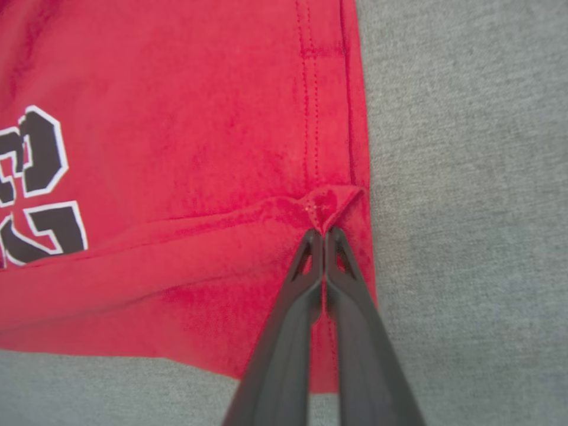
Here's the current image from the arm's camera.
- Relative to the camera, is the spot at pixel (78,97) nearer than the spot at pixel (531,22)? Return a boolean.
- false
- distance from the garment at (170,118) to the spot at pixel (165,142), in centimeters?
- 1.1 cm
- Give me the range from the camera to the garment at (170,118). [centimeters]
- 13.0 cm
